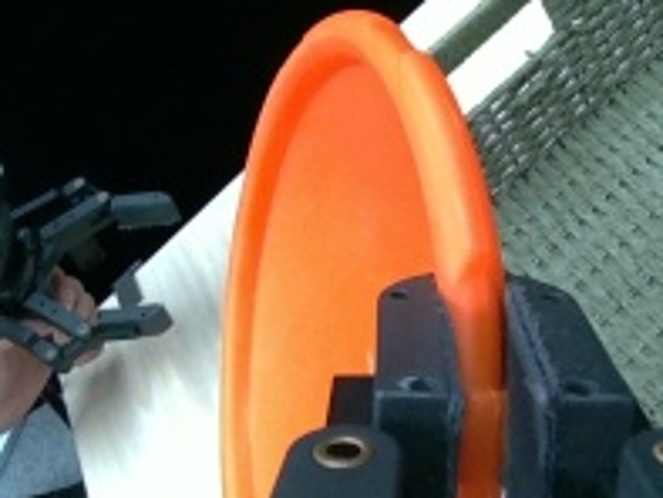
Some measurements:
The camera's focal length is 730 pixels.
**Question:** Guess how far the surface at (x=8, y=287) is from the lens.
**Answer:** approximately 18.2 inches

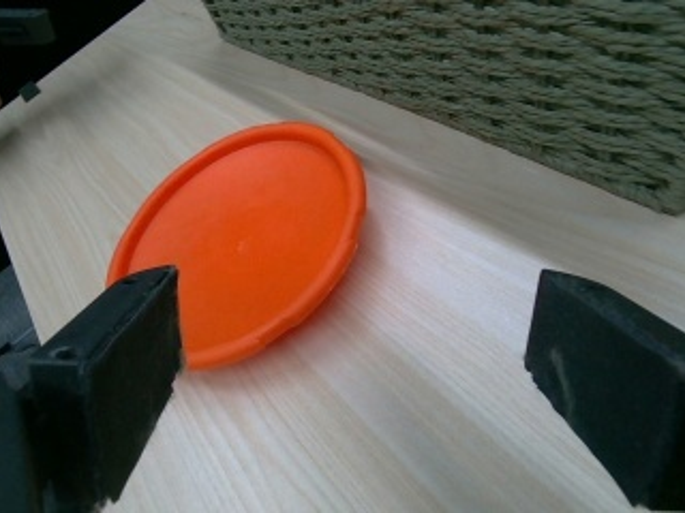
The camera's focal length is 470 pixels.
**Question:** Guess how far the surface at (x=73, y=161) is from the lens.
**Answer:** approximately 15.0 inches

